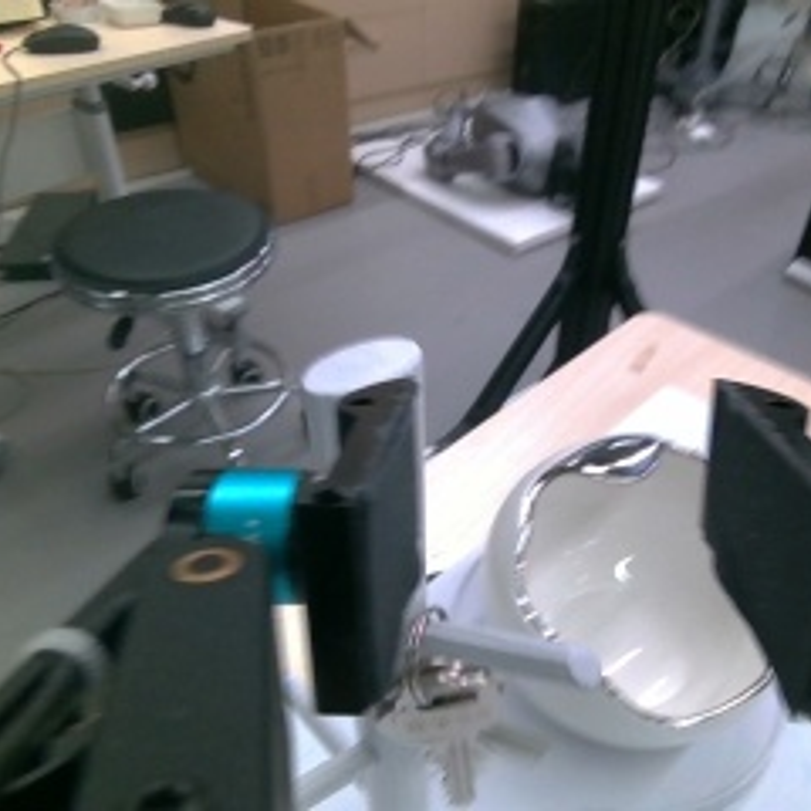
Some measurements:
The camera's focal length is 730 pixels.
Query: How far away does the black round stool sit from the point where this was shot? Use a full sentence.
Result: The black round stool sits 1065 mm from the camera.
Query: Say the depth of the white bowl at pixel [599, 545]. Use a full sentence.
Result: In this image, the depth of the white bowl at pixel [599, 545] is roughly 352 mm.
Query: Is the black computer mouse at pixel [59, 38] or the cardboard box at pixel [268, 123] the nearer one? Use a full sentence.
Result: Of the black computer mouse at pixel [59, 38] and the cardboard box at pixel [268, 123], the one in front from the camera's view is the black computer mouse.
